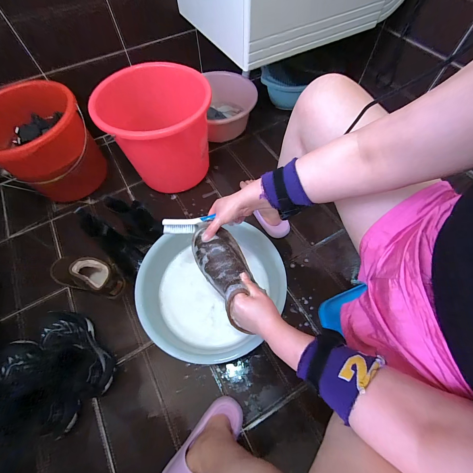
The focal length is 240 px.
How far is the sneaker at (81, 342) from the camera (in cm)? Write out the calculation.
Edges: (49, 315), (112, 382)
True size across the view ≈ 25.0 cm
Apparent size = √((112 - 49)² + (382 - 315)²) = 92 px
Distance = focal length · true size / apparent size = 240 · 25.0 / 92 = 65.2 cm
